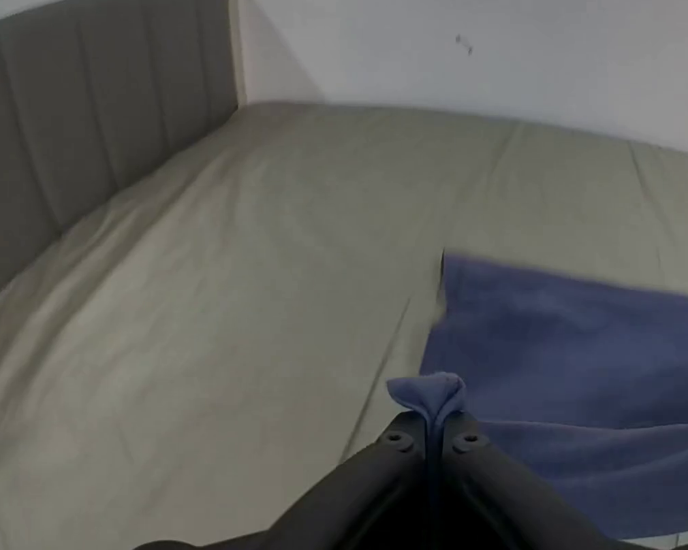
**Between pixel x=210, y=455 and pixel x=189, y=276, what's the distance in cm? Reply in plain English.**
About 22.0 centimetres, straight-line.

**Between pixel x=154, y=261 and pixel x=462, y=184, what's the distance in cm? Reply in plain English.**
About 42.0 centimetres, straight-line.

**Between pixel x=227, y=80 and pixel x=601, y=73, what's the distance in cm? Reply in plain English.**
About 91.5 centimetres, straight-line.

**Estimate the camera's range to pixel x=210, y=455. Report lengths in cm. Reply in plain English.**
Around 27.2 centimetres.

**Figure out the depth difference between pixel x=227, y=80 and the closer pixel x=388, y=403
Report lengths in cm. Reply in plain English.**
Close to 56.6 centimetres.

**How far back from the lens is pixel x=154, y=261 in cm? Reply in plain English.**
It's 46.0 centimetres away.

**Camera distance of pixel x=601, y=73 in cm? Reply in plain English.**
Pixel x=601, y=73 sits about 69.2 centimetres away.

